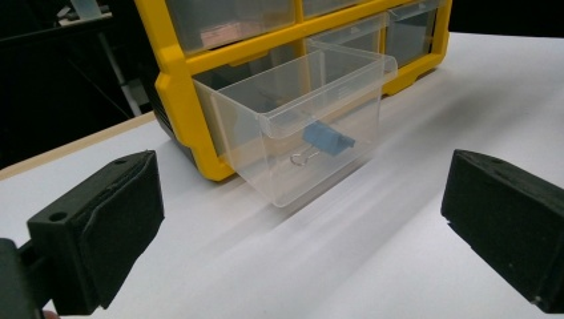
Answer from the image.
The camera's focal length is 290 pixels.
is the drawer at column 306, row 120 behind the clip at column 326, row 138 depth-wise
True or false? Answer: False
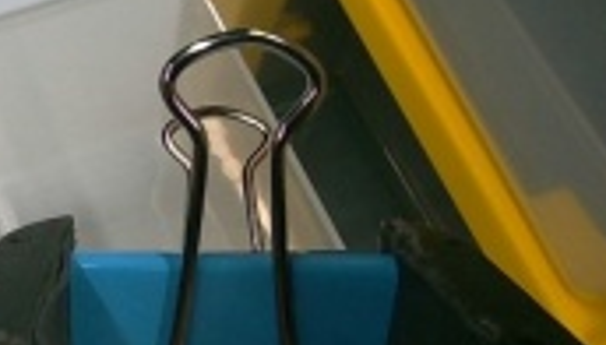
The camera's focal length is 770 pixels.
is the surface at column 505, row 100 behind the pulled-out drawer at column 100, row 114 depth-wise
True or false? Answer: False
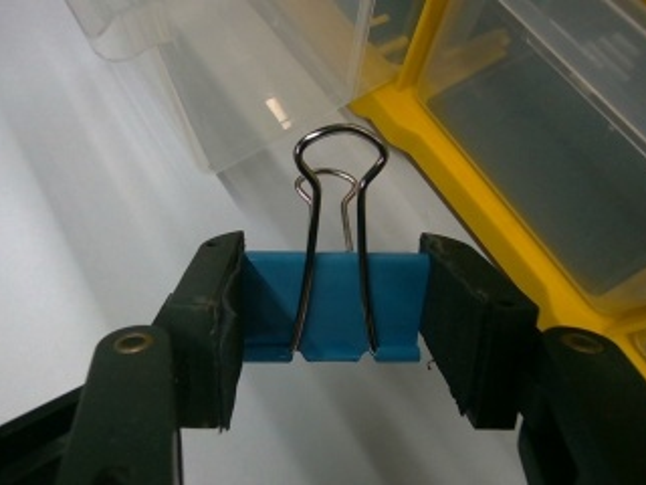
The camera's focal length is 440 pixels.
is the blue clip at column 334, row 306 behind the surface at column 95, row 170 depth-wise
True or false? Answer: False
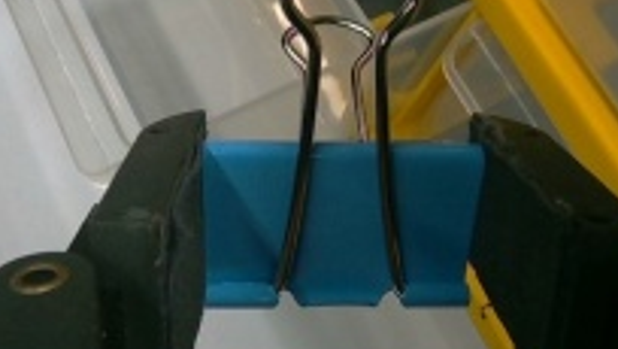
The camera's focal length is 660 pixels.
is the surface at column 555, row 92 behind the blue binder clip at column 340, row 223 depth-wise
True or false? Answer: True
